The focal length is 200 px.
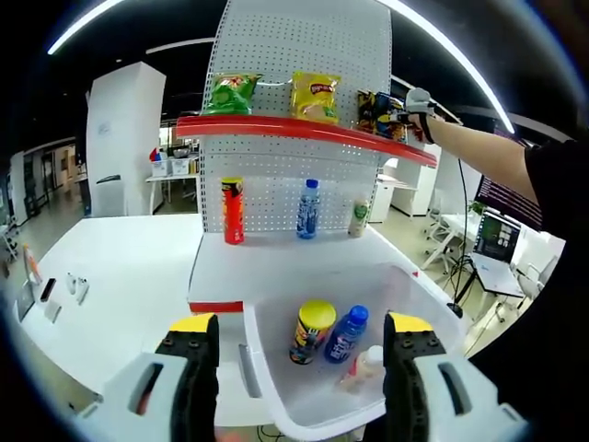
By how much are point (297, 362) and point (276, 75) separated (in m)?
0.863

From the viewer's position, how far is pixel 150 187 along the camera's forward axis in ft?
7.903

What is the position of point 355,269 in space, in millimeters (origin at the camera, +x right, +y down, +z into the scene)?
(138, 114, 464)

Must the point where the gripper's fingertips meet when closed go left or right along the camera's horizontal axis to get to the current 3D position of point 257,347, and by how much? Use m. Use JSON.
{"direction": "left", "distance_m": 0.062}

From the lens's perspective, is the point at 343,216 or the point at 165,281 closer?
the point at 165,281

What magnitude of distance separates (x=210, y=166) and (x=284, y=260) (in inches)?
15.74

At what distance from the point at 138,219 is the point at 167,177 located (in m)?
1.464

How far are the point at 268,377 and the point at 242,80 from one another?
569 millimetres

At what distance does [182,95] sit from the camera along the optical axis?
3.236 meters

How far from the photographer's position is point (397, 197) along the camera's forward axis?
426.5 centimetres

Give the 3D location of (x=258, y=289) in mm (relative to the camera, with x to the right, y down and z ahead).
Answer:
(-83, 128, 358)

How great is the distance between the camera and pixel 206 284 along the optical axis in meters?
0.422

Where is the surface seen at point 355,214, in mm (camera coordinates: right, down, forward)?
(213, -37, 728)

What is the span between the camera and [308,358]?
39.0 centimetres

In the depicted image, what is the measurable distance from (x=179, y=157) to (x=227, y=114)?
8.468ft

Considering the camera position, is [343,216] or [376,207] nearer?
[343,216]

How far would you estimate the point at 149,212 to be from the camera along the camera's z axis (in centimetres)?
241.0

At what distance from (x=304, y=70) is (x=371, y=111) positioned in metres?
0.280

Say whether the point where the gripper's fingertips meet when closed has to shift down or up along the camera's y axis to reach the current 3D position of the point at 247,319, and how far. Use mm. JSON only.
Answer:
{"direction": "down", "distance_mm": 109}

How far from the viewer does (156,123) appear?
7.483 feet

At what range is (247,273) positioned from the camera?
49.0cm

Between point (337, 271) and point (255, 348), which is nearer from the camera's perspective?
point (255, 348)

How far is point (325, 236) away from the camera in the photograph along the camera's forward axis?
0.737m

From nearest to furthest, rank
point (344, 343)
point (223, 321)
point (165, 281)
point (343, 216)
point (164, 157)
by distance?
point (344, 343), point (223, 321), point (165, 281), point (343, 216), point (164, 157)

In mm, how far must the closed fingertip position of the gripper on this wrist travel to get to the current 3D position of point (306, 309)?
254

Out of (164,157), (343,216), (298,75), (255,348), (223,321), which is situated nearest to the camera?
(255,348)

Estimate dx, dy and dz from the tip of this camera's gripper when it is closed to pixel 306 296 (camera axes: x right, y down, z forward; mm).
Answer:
(15, 110, 282)
